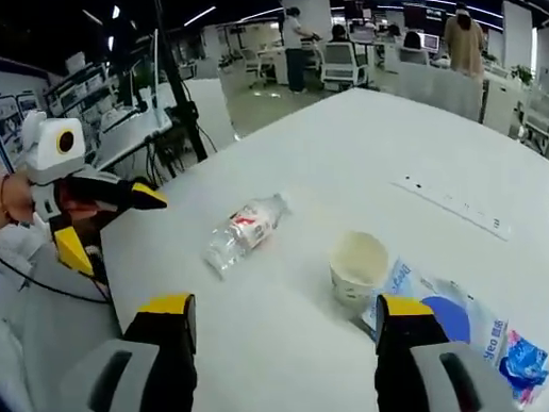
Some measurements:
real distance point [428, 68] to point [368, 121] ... 544 mm
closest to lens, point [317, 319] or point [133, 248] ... Point [317, 319]
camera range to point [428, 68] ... 707 mm
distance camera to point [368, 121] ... 642 mm
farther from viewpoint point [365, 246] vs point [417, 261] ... Point [417, 261]
